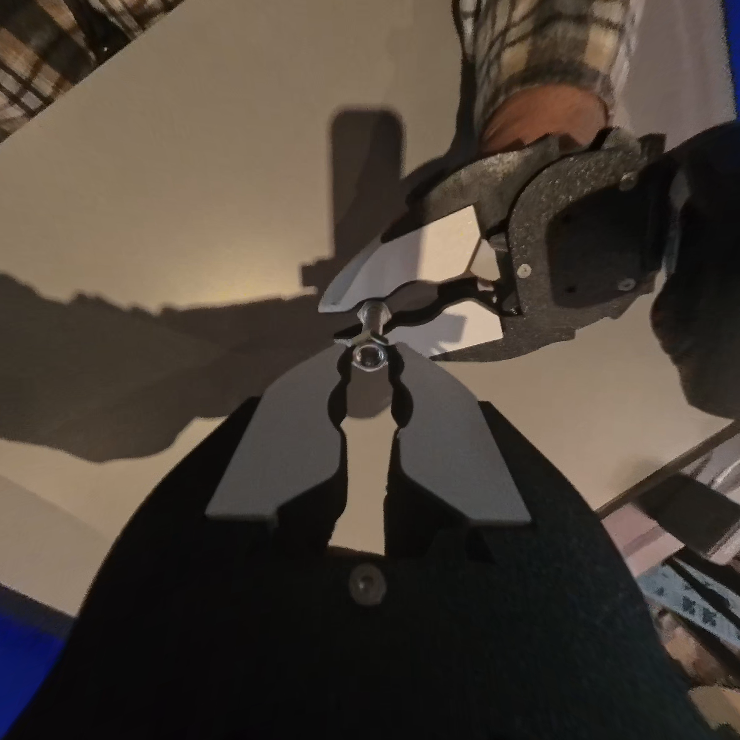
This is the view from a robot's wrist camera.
distance from camera to the point at (574, 294)	137 mm.
the point at (344, 38) to the point at (562, 99) depth separation	50 mm.
the point at (134, 429) distance from lens	247 mm.
depth margin the point at (158, 464) over the point at (495, 223)	131 mm.
true distance the point at (134, 429) to the point at (158, 464)	36 mm.
the point at (586, 4) camera depth	138 mm.
